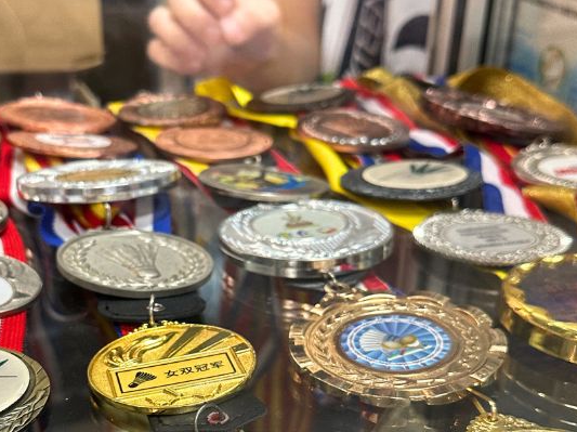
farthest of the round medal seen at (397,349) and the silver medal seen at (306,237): silver medal
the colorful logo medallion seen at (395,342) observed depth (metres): 0.53
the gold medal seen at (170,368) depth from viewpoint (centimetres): 51
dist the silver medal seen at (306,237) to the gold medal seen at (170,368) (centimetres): 12
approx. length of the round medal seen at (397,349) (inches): 3
